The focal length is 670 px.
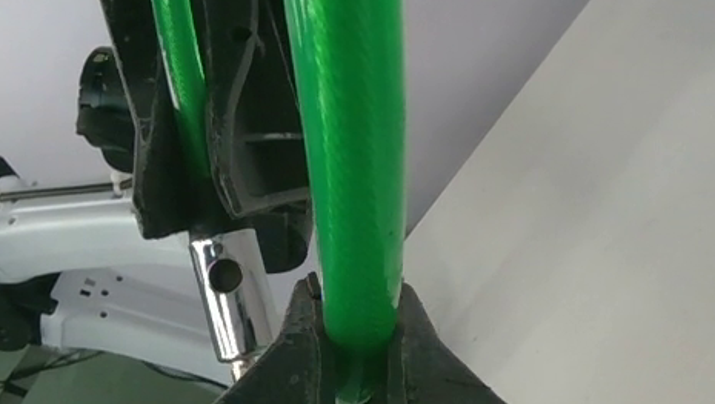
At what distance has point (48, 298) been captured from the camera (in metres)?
0.50

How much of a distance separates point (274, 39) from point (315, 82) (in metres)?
0.18

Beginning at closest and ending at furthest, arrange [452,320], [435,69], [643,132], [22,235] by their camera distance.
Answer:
[22,235] → [643,132] → [452,320] → [435,69]

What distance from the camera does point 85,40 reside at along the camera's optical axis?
2.388 feet

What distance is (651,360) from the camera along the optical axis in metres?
0.44

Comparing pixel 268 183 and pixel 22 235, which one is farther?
pixel 22 235

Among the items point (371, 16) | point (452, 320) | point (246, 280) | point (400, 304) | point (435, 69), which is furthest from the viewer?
point (435, 69)

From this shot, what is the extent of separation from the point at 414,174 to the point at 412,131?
2.34 inches

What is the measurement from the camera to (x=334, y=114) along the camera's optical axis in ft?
0.27

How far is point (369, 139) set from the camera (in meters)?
0.08

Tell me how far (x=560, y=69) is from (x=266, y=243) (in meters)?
0.45

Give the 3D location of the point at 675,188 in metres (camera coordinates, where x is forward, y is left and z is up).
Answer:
(0.493, -0.240, 0.010)

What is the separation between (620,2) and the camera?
0.68 m

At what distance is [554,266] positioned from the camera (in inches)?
22.25

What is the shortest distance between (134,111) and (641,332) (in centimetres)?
37.8

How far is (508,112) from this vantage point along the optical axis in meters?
0.76

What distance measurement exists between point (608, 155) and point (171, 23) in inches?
18.11

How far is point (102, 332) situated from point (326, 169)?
47.7 cm

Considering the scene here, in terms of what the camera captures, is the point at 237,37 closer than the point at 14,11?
Yes

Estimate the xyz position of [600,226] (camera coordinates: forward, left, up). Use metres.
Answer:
(0.542, -0.201, -0.020)

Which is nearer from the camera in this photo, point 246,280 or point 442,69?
point 246,280

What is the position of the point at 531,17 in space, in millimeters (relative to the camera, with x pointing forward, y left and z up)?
(791, -208, 220)

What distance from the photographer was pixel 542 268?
57.9cm
